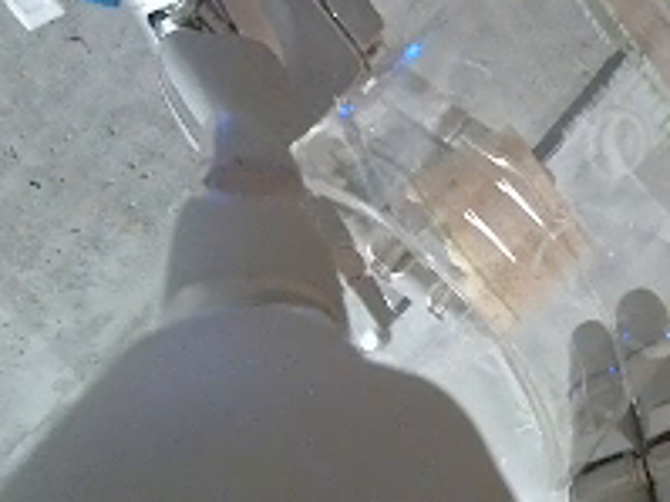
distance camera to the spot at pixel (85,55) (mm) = 887
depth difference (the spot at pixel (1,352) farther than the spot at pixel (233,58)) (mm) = 754
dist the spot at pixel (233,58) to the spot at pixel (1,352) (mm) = 846
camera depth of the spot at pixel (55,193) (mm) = 962
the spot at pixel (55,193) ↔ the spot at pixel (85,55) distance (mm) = 151
